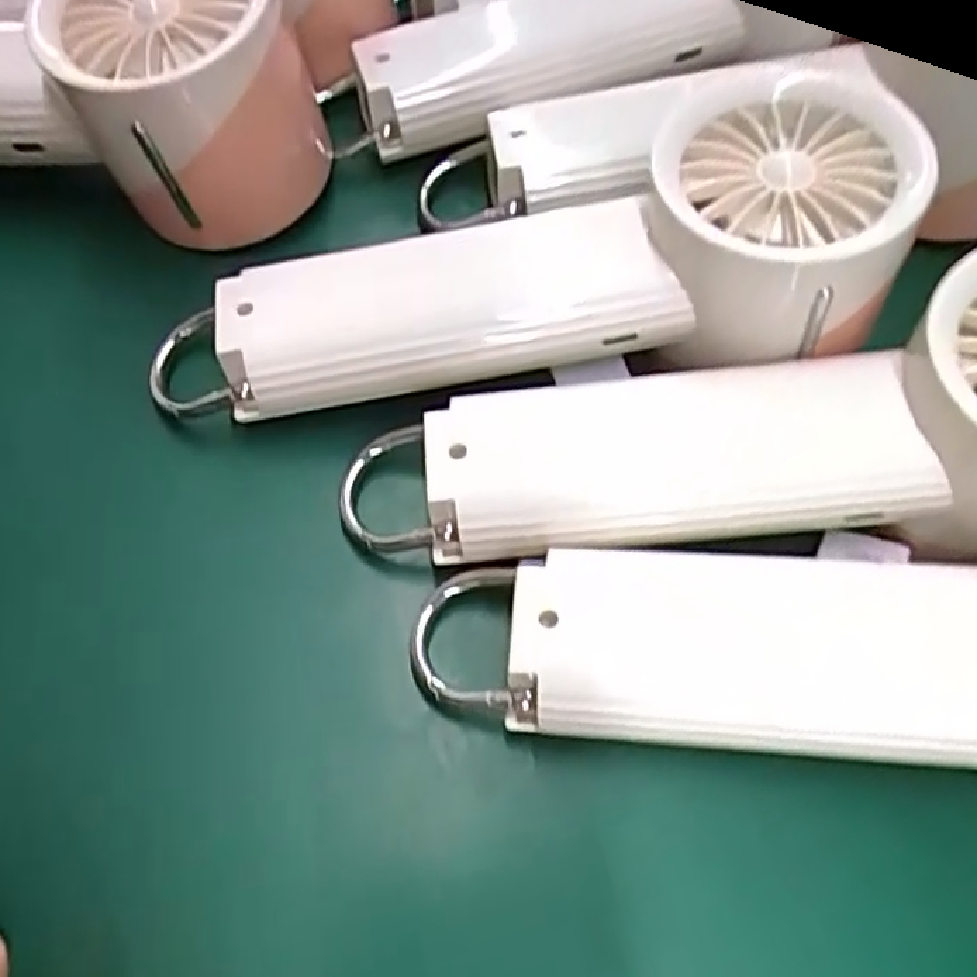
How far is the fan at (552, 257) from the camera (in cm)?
22.2
